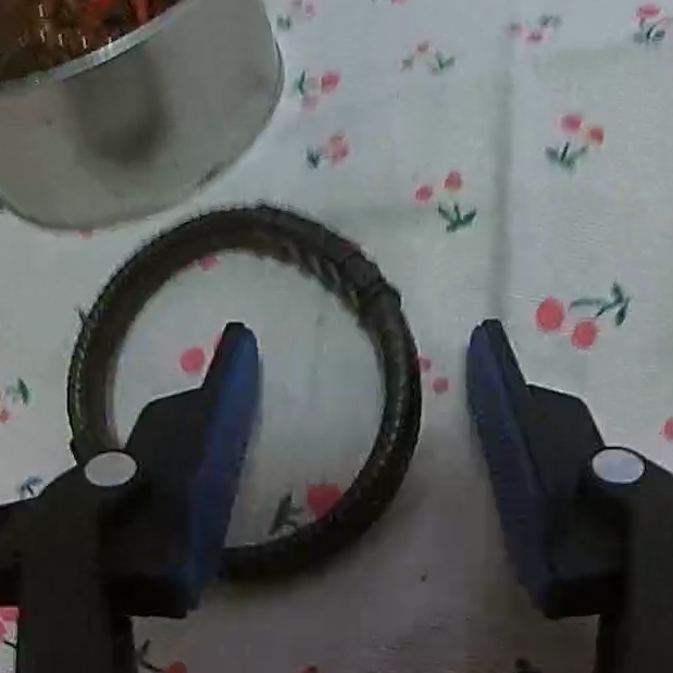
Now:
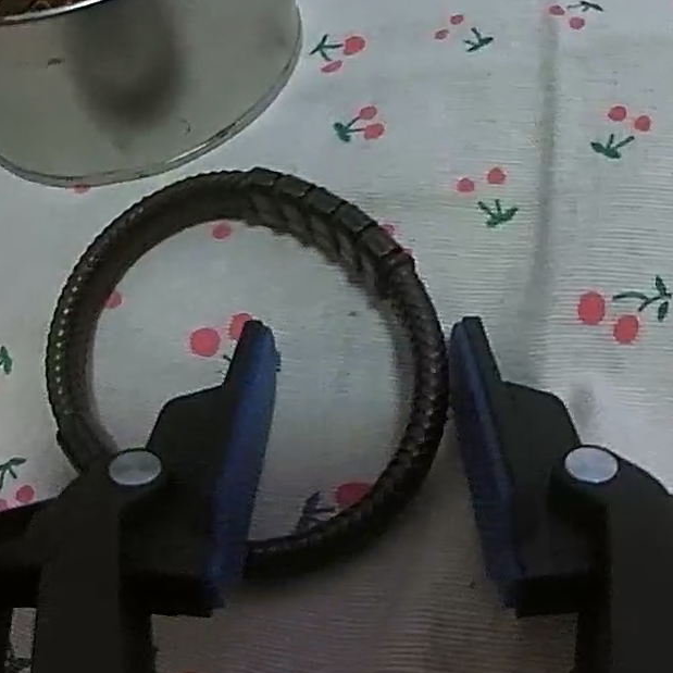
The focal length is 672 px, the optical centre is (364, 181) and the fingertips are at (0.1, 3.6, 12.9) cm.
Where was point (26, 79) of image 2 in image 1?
[29, 138]
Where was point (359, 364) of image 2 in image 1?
[336, 377]
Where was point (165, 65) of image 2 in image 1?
[154, 114]
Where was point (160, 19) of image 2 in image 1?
[145, 71]
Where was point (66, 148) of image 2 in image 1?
[72, 197]
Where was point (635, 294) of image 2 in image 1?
[593, 300]
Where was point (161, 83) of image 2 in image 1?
[152, 131]
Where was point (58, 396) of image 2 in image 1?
[77, 420]
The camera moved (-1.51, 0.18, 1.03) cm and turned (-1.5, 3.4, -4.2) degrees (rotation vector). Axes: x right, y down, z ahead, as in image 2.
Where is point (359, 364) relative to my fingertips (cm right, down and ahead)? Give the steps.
Match in image 1: (336, 377)
Lens distortion: small
With the camera's turn undone = (336, 377) rotated by (1.5, -3.4, 4.2) degrees = (283, 355)
Disparity in x = 283 − 359 = -76 px
Pixels from centre = 283 − 364 = -81 px
Depth = (focal length × move right − pixels from centre × move ahead) ÷ disparity = (672 × (-1.51) − (-81) × 1.03) ÷ (-76) = (-1014.72 − (-83.43)) ÷ (-76) = -931.29 ÷ (-76) = 12.3 cm
Right of the camera = (x − centre x) × depth ÷ focal length = (359 − 364) × 12.3 ÷ 672 = -0.1 cm
Down from the camera = (y − centre y) × depth ÷ focal length = (364 − 181) × 12.3 ÷ 672 = 3.3 cm
From the fingertips = (right, down, depth) − fingertips = (-0.1, 3.3, 12.3) − (0.1, 3.6, 12.9) = (-0.2, -0.3, -0.6) cm
Between the fingers? yes
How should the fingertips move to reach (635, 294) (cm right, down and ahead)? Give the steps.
Match in image 1: (593, 300)
Lens distortion: too large to triangulate
Estimated depth ≈ 11.7 cm
Right of the camera ≈ 5.1 cm
Down from the camera ≈ 2.1 cm
From the fingertips = (right, down, depth) − fingertips = (5.1, 2.1, 11.7) − (0.1, 3.6, 12.9) = (5.0, -1.5, -1.2) cm
Between the fingers? no
